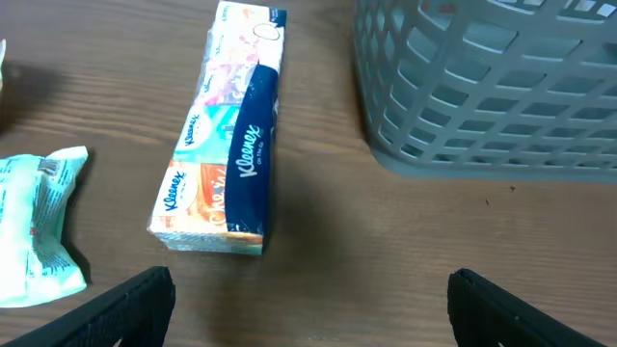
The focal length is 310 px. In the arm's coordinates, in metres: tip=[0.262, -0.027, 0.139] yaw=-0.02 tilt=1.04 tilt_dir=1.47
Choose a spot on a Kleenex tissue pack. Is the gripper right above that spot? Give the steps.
Kleenex tissue pack: at (210, 212)
Going straight down, the gripper lands at: (279, 337)
Gap right in the picture ~ -0.053 m
Gap up in the picture ~ 0.068 m
Picture right, in the arm's axes = (cos(yaw), sin(yaw)) = (cos(-0.02), sin(-0.02)) = (1.000, -0.020)
Picture up, in the arm's axes = (-sin(yaw), cos(yaw)) = (0.020, 1.000)
Move = gap right * picture right + gap up * picture up = -0.053 * (1.000, -0.020) + 0.068 * (0.020, 1.000) = (-0.052, 0.069) m
New position = tip + move = (0.262, -0.027) + (-0.052, 0.069) = (0.210, 0.042) m
Distance to move = sqrt((-0.052)**2 + 0.069**2) = 0.086 m
Lined up (within 0.02 m)? 0.086 >= 0.02, so no
